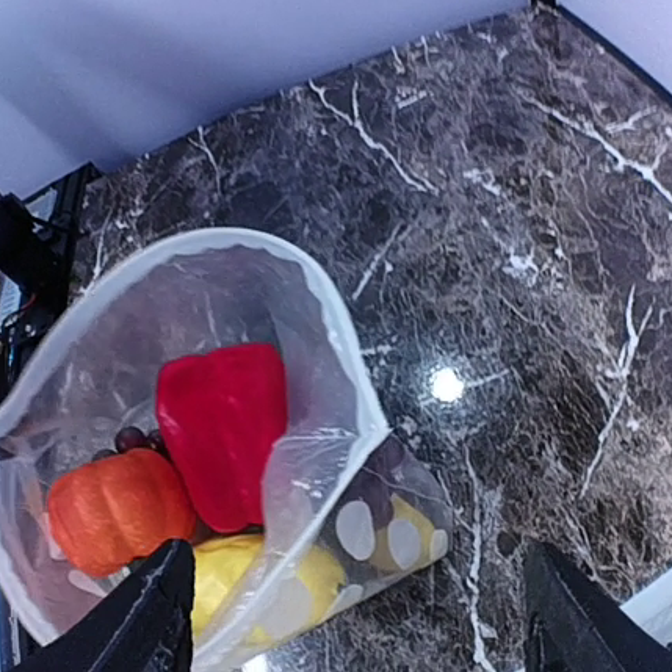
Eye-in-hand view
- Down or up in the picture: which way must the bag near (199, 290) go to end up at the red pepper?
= down
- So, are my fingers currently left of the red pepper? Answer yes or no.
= No.
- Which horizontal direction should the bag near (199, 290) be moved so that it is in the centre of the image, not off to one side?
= right
